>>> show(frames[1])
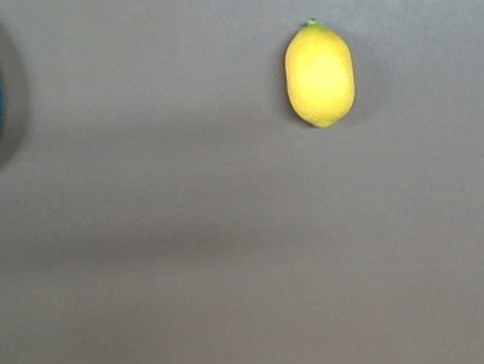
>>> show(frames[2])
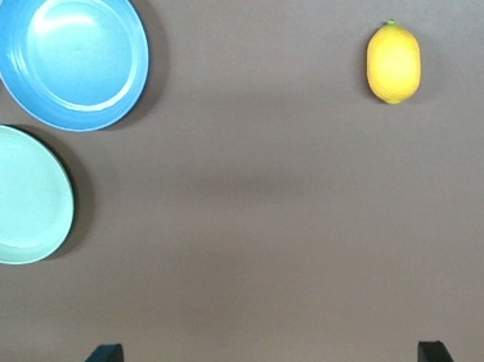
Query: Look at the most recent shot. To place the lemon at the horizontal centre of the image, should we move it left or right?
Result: left
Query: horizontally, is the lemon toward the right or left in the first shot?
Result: right
